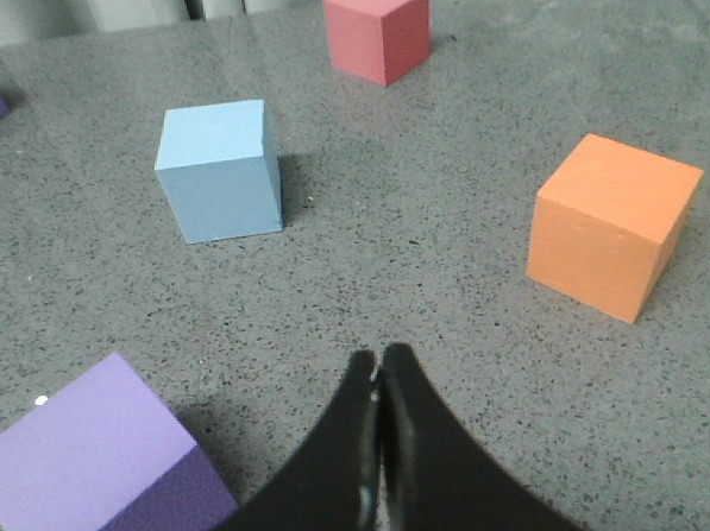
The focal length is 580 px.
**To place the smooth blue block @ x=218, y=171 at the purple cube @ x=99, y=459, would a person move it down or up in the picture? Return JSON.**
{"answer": "down"}

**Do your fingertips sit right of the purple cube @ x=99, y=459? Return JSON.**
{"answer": true}

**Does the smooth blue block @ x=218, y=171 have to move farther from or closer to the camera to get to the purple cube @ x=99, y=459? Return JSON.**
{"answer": "closer"}

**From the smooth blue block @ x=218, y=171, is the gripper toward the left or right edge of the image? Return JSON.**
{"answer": "right"}

